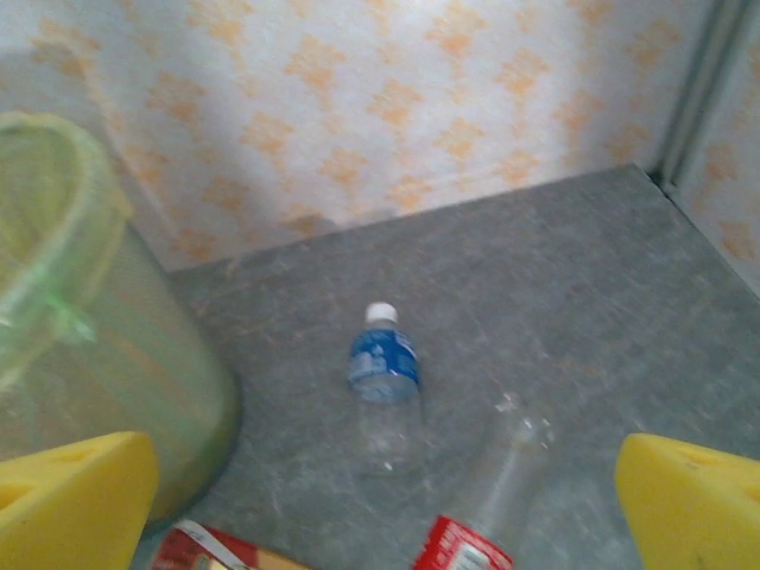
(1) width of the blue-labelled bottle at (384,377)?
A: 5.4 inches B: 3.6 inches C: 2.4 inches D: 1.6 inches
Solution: C
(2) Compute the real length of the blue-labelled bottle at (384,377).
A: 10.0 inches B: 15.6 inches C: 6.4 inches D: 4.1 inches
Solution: C
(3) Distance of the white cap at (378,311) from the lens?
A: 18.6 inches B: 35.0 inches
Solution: A
